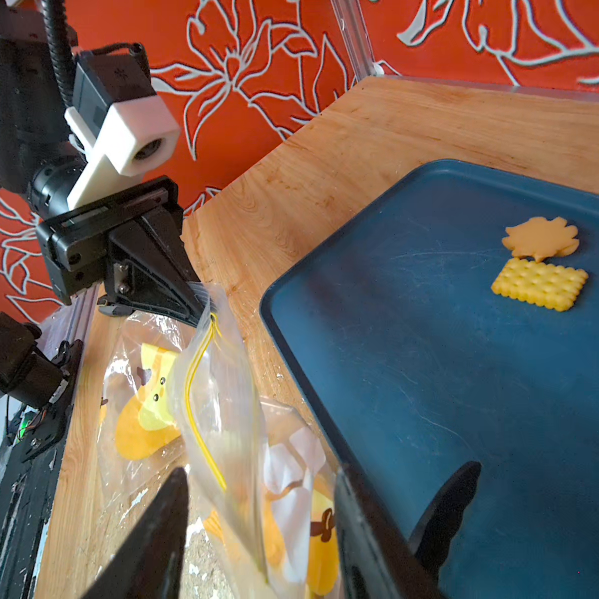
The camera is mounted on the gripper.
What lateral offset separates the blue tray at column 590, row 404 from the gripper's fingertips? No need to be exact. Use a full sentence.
In the left-right direction, the blue tray is displaced from the claw by 0.19 m to the right.
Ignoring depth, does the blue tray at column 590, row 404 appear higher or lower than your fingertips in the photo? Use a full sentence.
The blue tray at column 590, row 404 is higher in the photo.
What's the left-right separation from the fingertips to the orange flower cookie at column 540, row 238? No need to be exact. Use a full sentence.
The off-center distance of the orange flower cookie at column 540, row 238 from the gripper centerline is 0.21 m to the right.
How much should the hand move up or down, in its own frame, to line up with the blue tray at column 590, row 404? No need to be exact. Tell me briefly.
Shift 0.05 m down.
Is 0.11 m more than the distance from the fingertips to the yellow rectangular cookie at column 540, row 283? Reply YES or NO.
NO
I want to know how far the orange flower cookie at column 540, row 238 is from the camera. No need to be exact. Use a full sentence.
Seen from the camera, the orange flower cookie at column 540, row 238 lies at a depth of 0.26 m.
